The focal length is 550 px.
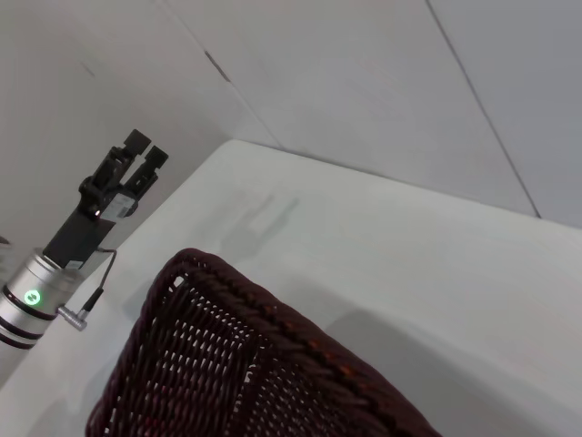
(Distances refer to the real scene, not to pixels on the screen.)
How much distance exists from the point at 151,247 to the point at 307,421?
44.8cm

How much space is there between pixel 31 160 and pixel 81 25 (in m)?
0.230

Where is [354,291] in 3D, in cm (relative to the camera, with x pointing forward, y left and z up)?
(47.7, -4.9, -6.2)

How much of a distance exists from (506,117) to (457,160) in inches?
3.41

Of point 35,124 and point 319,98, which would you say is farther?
point 35,124

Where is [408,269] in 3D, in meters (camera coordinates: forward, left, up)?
(0.457, -0.092, -0.042)

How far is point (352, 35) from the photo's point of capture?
0.394 meters

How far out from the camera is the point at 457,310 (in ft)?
1.313

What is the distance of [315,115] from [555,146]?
0.873ft

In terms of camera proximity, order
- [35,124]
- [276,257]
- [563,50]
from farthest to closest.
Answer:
[35,124] → [276,257] → [563,50]

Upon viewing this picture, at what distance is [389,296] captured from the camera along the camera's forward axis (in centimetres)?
44.9

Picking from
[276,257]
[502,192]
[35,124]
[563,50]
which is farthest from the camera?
[35,124]

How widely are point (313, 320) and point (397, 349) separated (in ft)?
0.311

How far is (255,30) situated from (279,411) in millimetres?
324

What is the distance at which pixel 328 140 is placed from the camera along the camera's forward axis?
585mm

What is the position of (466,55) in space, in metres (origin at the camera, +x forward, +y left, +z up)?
(0.327, -0.100, 0.097)

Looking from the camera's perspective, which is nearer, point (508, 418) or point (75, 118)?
point (508, 418)

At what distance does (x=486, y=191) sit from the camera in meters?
0.440

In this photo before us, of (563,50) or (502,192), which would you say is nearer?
(563,50)

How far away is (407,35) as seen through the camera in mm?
350

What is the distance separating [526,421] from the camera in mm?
320

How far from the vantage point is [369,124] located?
48.8 cm

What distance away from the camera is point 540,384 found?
0.330 m
